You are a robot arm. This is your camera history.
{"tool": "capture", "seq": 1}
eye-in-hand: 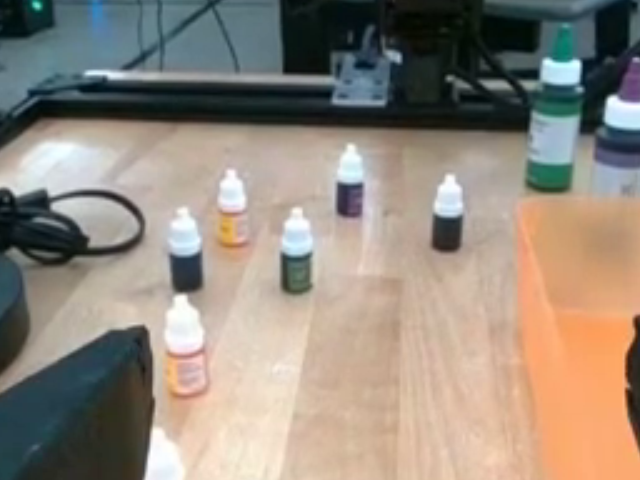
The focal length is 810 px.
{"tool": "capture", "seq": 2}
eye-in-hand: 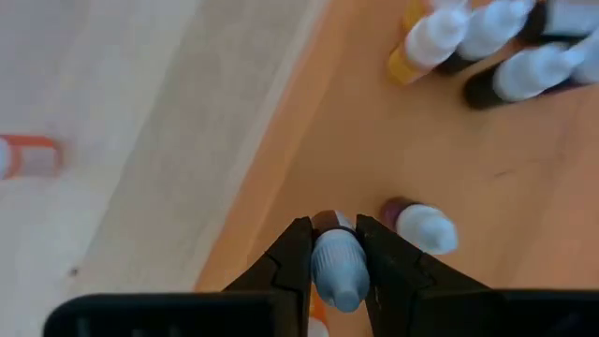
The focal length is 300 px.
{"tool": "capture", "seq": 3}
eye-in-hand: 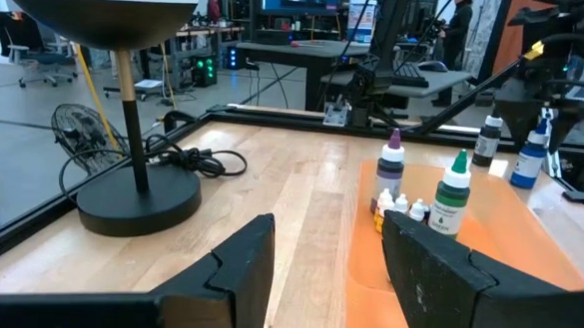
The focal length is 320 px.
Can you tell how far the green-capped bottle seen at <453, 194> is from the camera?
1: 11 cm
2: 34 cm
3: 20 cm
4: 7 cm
2

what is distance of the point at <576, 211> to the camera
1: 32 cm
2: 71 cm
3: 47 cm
3

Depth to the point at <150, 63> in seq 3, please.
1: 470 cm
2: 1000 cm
1

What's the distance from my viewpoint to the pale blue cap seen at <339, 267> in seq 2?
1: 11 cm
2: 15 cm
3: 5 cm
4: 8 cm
4

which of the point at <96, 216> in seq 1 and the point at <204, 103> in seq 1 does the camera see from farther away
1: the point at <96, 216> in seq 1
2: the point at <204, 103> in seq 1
2

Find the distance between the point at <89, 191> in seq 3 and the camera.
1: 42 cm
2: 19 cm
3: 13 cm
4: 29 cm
1

